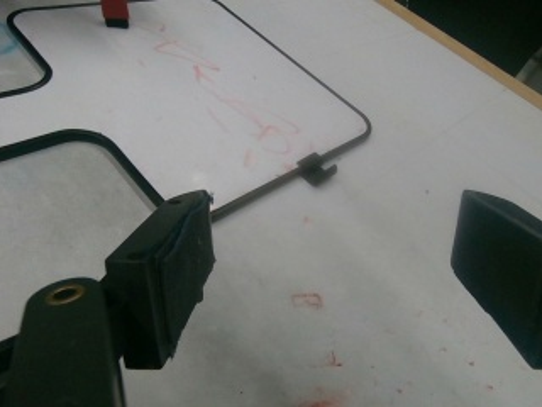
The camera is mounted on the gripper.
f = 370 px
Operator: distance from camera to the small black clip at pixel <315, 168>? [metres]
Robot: 0.22
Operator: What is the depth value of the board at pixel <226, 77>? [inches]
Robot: 10
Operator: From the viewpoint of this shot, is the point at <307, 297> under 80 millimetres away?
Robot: No
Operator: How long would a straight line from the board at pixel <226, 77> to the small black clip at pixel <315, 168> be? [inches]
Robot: 4
